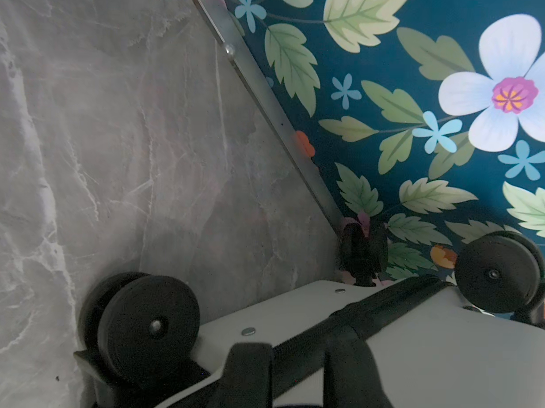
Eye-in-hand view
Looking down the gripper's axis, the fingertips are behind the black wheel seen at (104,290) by 97 mm.
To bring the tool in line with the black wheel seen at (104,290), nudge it left.
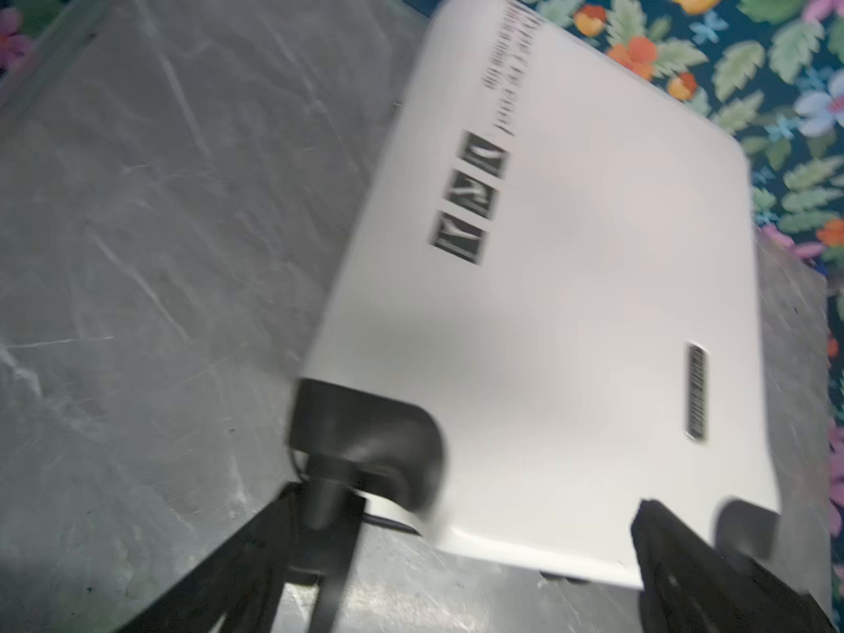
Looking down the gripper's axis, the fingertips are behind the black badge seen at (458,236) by 118 mm.
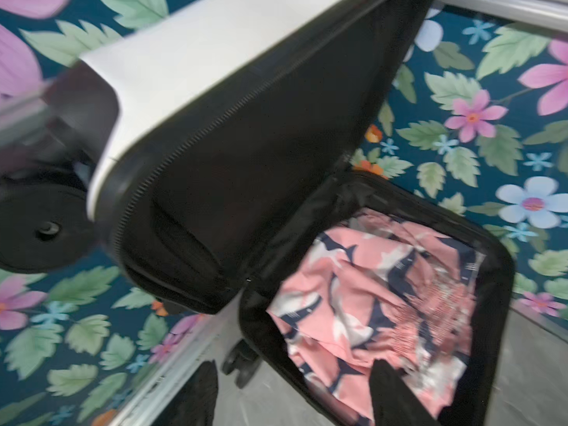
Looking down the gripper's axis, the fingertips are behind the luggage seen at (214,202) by 154 mm.
